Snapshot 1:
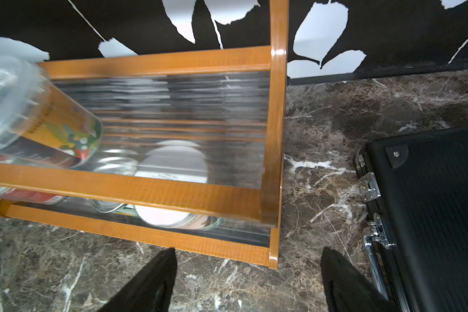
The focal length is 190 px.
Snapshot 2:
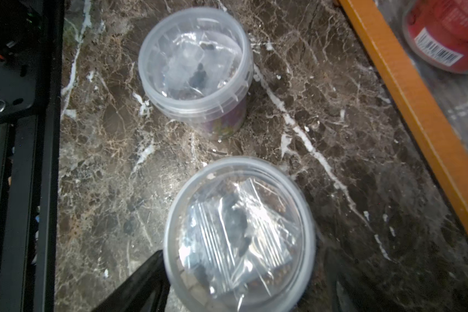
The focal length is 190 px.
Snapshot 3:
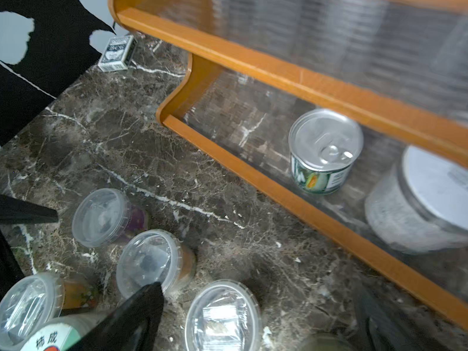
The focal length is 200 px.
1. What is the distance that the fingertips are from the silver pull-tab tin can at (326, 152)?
15.2 centimetres
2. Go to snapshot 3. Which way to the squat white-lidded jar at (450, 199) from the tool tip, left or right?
right
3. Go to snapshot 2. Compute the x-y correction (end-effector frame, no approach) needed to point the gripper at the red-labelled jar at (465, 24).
13.9 centimetres right and 10.3 centimetres up
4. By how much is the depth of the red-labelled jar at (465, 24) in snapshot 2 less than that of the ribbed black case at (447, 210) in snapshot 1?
6.6 centimetres
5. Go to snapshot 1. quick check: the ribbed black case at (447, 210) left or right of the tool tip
right
